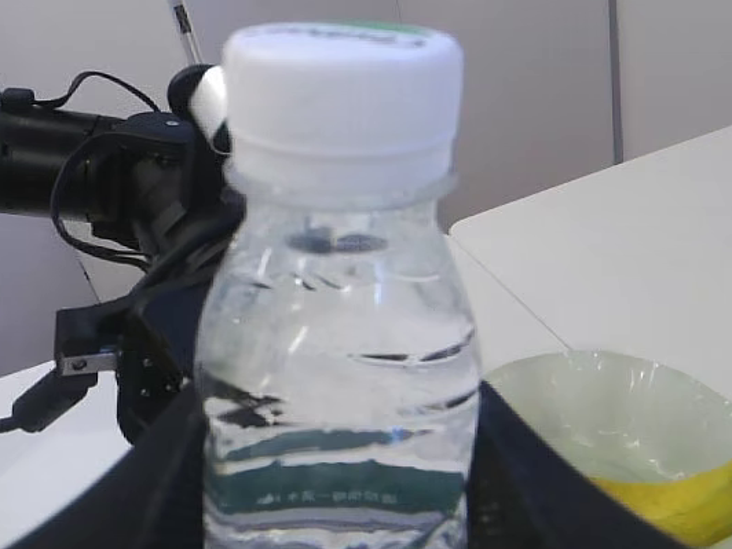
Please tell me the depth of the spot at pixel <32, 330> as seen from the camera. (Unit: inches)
53.0
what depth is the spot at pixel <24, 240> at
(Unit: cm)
125.7
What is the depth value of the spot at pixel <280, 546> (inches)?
3.5
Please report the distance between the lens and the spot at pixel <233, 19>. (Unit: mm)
1190
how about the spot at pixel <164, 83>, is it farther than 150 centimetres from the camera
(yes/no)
No.
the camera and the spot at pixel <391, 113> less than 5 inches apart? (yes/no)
Yes.
